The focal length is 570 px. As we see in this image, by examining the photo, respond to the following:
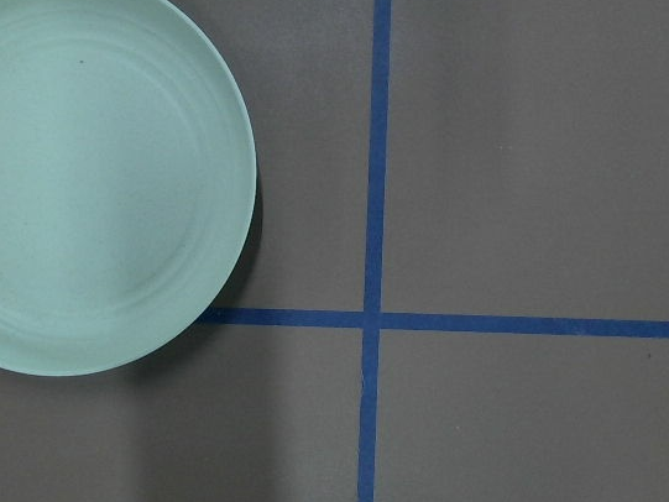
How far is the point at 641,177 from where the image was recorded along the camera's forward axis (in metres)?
0.344

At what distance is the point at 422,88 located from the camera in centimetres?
34.4

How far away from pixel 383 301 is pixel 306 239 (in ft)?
0.198

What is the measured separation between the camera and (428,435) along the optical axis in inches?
13.68

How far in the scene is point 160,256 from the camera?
0.341 m

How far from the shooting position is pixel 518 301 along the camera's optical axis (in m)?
0.346

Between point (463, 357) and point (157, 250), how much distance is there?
0.642 ft

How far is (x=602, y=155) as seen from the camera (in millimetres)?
344

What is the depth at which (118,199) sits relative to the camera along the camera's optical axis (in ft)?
1.119

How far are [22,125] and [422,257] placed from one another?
0.832ft

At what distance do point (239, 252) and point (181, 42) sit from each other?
0.126 metres

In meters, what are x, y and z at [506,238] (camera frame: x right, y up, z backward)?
(0.103, 0.008, -0.345)

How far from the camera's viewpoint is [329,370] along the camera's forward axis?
13.65 inches

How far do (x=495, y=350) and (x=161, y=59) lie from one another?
26.3cm

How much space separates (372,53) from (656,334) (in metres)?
0.238

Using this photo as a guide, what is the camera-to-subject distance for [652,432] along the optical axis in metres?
0.347

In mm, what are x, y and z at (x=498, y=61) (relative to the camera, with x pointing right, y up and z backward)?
(97, 112, -344)

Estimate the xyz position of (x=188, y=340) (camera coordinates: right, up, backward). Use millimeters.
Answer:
(-90, -55, -347)
